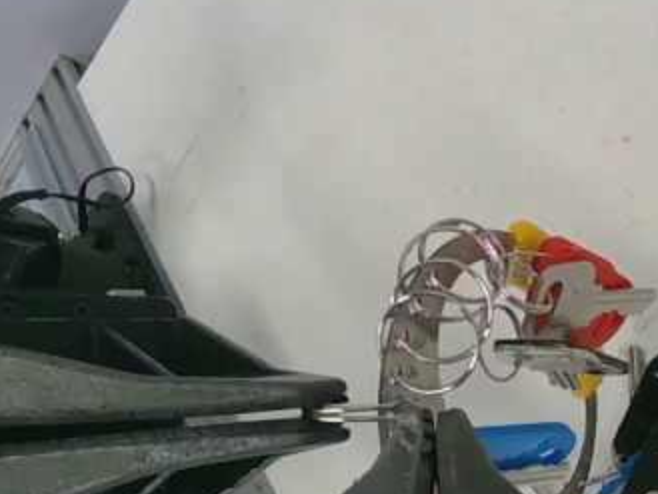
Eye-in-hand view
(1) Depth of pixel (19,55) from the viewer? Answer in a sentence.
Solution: It's 76 cm away.
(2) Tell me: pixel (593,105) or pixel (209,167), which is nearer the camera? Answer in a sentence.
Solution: Pretty sure it's pixel (593,105).
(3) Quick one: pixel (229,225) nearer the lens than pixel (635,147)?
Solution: No
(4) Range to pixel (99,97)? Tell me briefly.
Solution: About 70 cm from the camera.
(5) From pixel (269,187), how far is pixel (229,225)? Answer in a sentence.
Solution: I get 4 cm.
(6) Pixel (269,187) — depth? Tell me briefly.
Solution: 50 cm, roughly.
